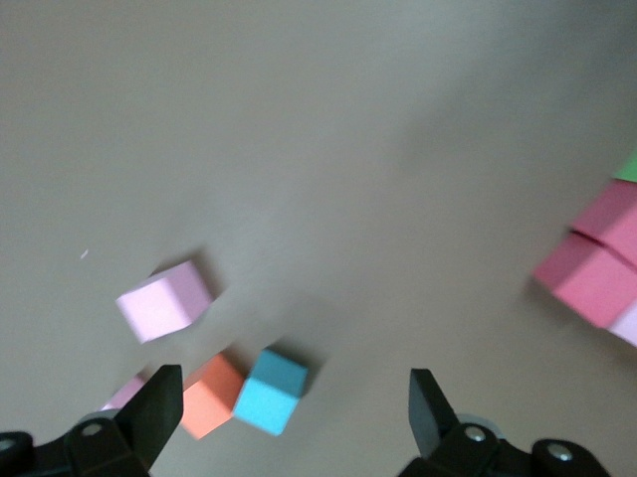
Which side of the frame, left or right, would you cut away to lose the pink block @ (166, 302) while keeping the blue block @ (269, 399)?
left
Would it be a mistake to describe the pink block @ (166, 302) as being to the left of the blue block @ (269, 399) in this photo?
no
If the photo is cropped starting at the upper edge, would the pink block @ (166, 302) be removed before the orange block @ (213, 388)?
yes
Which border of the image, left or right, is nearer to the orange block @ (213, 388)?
left
